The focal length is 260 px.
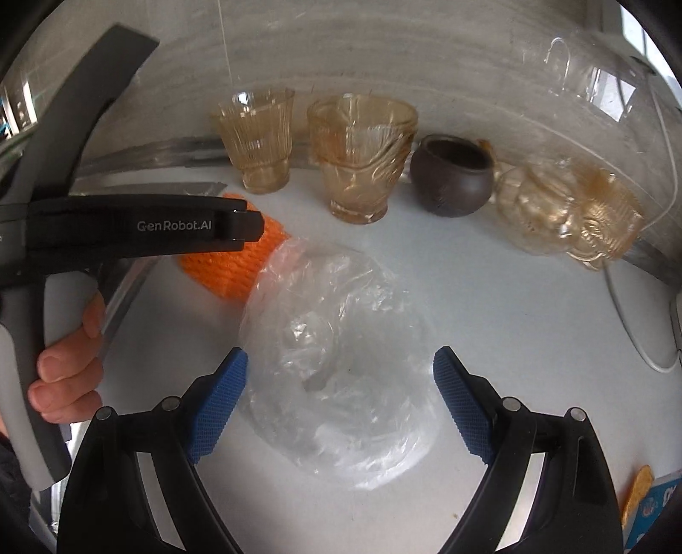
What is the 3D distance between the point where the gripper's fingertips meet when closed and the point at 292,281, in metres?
0.046

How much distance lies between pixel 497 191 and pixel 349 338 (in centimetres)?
17.9

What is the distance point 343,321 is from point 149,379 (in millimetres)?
139

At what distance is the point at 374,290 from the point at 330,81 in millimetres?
195

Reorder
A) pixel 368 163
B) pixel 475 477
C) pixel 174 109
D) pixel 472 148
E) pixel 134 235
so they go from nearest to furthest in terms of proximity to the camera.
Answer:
pixel 134 235 → pixel 475 477 → pixel 368 163 → pixel 472 148 → pixel 174 109

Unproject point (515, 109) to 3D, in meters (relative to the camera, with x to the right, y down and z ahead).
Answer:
(0.155, -0.152, 0.156)

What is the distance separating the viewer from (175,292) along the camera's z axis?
0.173 m

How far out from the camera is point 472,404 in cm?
7.3

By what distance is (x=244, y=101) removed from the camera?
0.182 m

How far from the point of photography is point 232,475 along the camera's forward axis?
0.344 feet

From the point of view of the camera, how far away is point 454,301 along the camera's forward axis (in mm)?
165

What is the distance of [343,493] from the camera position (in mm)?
102

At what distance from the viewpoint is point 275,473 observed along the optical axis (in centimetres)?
10.8

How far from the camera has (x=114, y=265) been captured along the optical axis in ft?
0.592

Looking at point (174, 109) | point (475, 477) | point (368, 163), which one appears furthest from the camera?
point (174, 109)

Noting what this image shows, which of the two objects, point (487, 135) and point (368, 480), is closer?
point (368, 480)

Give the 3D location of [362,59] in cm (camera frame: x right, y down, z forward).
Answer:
(1.9, -19.0, 16.6)

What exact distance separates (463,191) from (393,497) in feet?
0.677

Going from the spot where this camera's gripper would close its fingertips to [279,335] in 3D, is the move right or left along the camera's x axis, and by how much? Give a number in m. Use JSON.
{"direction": "left", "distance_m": 0.029}

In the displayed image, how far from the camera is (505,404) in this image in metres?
0.066

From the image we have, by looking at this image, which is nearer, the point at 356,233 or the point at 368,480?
the point at 368,480

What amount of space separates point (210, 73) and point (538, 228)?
0.355m

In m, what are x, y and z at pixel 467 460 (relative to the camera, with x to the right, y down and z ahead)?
(0.070, 0.098, 0.107)

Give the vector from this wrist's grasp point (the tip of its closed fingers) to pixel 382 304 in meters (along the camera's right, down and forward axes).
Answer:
(0.021, -0.024, 0.009)

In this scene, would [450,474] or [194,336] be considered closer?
[450,474]

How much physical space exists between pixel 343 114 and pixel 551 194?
6.76 inches

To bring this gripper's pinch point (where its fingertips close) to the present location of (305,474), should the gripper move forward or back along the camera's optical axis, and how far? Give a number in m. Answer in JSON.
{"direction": "back", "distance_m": 0.021}
